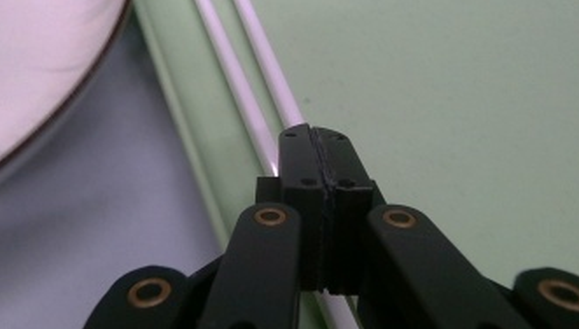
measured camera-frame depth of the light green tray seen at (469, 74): 15.3cm.
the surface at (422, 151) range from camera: 13.6cm.
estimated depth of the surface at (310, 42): 14.3cm.
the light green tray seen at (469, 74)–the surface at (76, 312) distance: 15.9cm.
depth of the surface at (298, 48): 14.1cm.
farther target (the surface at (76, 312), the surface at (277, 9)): The surface at (277, 9).
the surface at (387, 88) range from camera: 14.3cm.
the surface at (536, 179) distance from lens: 14.1cm.
